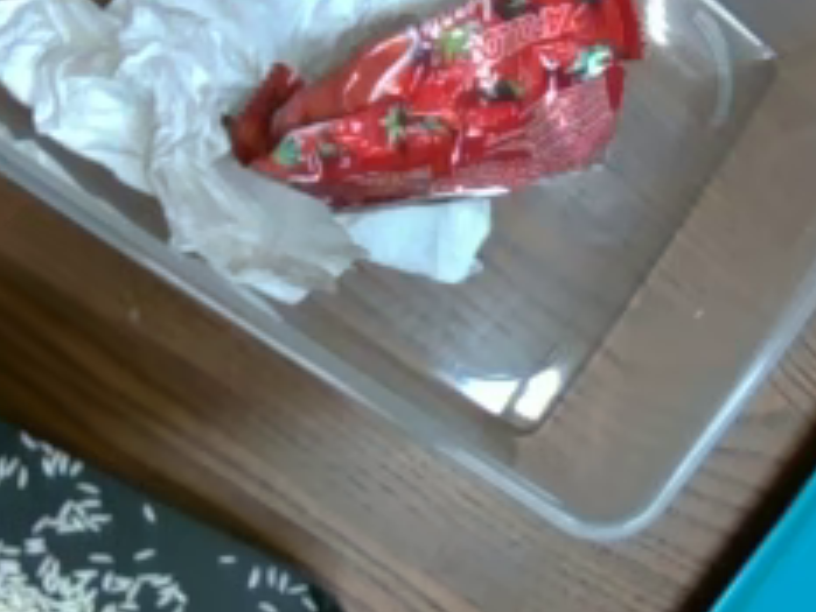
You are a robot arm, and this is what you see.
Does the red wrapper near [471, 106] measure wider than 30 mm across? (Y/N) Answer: Y
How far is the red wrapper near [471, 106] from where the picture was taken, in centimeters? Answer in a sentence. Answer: Seen from the camera, the red wrapper near [471, 106] lies at a depth of 30.7 cm.
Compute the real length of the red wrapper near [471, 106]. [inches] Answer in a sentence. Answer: Lengthwise, the red wrapper near [471, 106] comes in at around 4.5 in.
